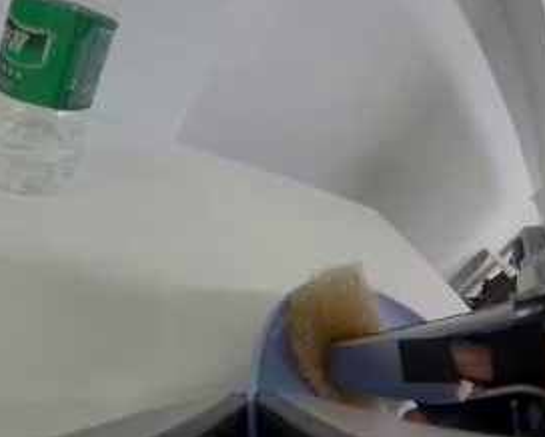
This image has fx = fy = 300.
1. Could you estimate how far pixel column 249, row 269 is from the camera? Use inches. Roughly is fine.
9 inches
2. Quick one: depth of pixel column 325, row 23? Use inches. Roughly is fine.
23 inches
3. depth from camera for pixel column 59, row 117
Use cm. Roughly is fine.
15 centimetres
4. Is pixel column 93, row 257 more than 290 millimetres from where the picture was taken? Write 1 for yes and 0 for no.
0
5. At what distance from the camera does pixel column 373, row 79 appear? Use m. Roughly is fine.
0.75 metres
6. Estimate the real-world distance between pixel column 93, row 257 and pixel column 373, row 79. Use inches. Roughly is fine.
31 inches
